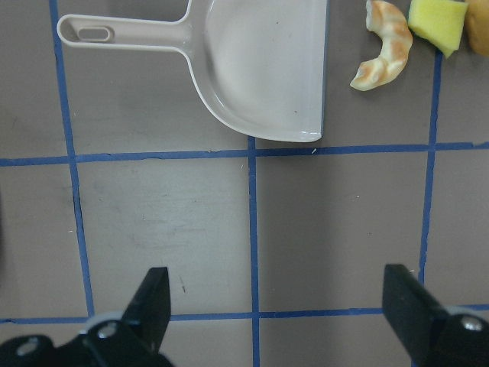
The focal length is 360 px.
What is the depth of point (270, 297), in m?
0.518
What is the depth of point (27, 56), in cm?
44.8
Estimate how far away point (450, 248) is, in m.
0.503
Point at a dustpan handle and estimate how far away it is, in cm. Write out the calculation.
Position in the image: (79, 30)
Edge pixels: (56, 28), (190, 35)
Span in the image = √((190 - 56)² + (35 - 28)²) = 134 px
Real span ≈ 14.1 cm
Depth = focal length × real span / span in the image = 360 × 14.1 / 134 = 37.9 cm
